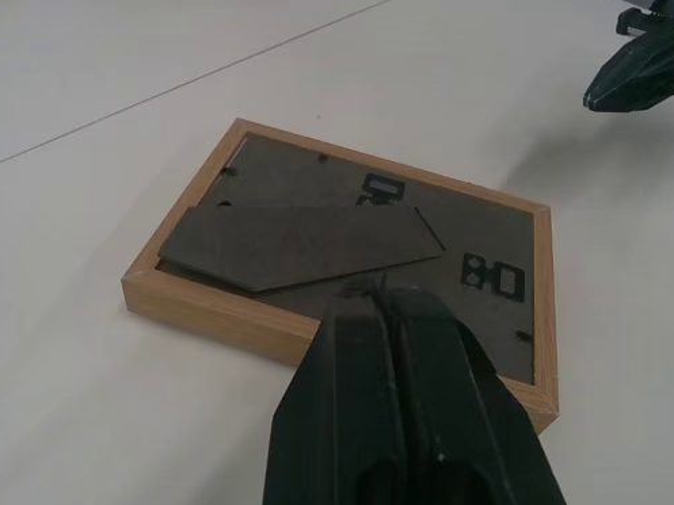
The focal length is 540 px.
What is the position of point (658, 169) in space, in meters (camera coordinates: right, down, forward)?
(0.202, -0.052, 0.335)

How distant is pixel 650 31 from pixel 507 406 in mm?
244

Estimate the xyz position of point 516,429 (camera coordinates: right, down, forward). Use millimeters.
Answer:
(21, 21, 63)

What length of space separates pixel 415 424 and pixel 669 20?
262 mm

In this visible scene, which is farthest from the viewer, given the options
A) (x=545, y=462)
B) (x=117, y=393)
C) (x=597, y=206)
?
(x=597, y=206)

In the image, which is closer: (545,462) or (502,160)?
(545,462)

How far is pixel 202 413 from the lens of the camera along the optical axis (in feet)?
0.607

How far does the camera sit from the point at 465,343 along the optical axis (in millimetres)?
73

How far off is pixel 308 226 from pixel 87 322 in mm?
92

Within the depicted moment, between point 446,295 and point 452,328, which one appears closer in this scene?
point 452,328

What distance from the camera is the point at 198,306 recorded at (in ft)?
0.607

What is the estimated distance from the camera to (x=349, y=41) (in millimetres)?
387

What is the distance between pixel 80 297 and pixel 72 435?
57 mm

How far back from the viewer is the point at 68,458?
171 millimetres

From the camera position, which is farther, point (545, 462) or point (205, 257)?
point (205, 257)

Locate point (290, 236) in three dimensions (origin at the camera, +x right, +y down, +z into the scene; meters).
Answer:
(-0.018, -0.006, 0.204)

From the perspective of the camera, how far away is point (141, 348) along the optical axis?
19.8 cm

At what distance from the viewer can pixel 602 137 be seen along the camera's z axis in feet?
1.147

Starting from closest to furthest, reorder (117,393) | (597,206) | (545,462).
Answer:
(545,462)
(117,393)
(597,206)

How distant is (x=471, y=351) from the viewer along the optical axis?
0.237ft

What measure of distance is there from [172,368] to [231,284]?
1.49 inches

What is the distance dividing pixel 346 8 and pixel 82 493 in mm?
384

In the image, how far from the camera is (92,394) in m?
0.185
